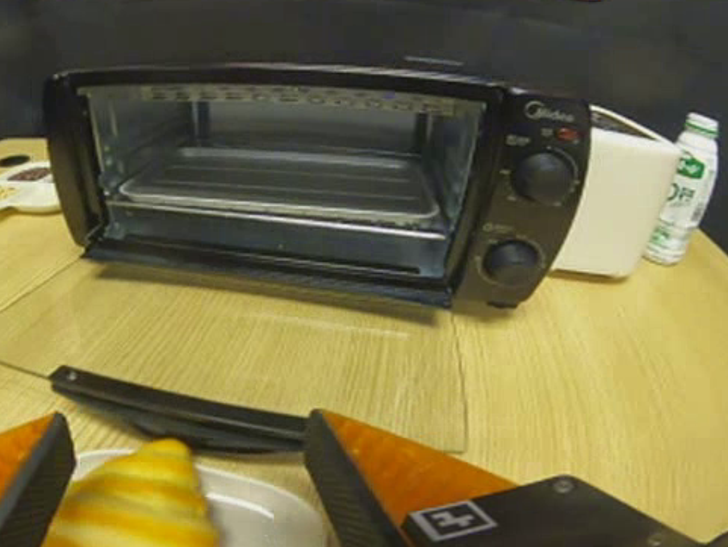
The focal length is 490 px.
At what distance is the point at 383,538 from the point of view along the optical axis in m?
0.085

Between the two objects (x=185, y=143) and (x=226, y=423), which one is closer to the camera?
(x=226, y=423)

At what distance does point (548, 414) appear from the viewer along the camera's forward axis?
287 mm

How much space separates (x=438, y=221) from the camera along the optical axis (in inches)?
14.11

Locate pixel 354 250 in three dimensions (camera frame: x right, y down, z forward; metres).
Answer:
(-0.007, -0.019, 0.369)

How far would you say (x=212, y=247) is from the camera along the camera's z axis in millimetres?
384

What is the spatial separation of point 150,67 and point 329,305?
0.805 feet

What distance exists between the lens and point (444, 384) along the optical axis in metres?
0.312

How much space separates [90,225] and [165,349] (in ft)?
0.530

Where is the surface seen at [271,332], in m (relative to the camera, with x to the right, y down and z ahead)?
(-0.065, 0.049, 0.346)

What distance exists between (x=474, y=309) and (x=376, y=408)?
0.142 meters

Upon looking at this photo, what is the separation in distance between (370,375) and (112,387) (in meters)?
0.161

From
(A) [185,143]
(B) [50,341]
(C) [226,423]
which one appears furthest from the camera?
(A) [185,143]

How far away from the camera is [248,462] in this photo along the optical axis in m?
0.238

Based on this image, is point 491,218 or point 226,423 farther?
point 491,218

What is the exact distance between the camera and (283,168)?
47.2cm

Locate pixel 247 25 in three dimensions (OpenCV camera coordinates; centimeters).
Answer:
(-15.4, -44.9, 66.3)

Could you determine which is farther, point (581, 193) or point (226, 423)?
point (581, 193)

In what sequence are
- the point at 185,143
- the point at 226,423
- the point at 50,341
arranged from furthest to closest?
the point at 185,143 → the point at 50,341 → the point at 226,423

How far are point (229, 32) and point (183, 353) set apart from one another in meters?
0.625

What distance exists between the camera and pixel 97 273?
15.43 inches

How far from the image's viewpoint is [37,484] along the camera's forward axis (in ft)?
0.296

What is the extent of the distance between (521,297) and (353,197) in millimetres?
163
